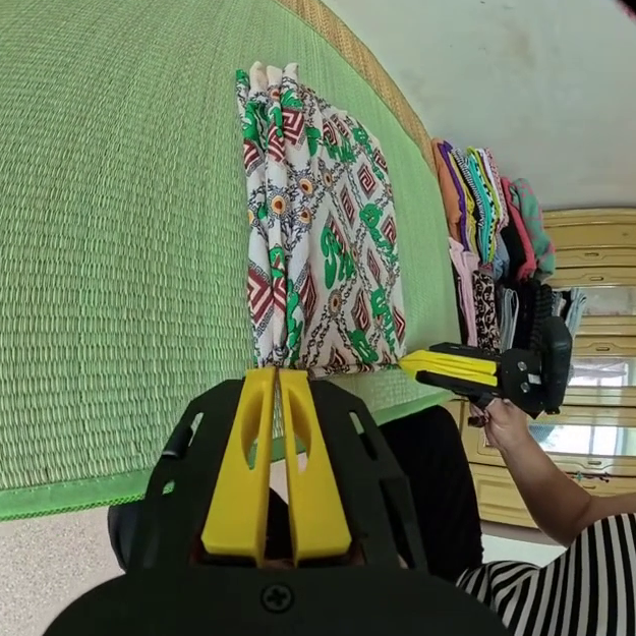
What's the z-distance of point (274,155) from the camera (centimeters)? About 25.5 cm from the camera.
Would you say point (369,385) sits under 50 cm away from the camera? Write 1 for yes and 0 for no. 1
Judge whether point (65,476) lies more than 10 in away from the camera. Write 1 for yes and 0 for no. 0
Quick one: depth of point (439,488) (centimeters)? The depth is 46.9 cm.
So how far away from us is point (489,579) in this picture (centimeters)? Roughly 26.8 cm.
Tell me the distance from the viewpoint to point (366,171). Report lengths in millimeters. Maybe 438 mm.
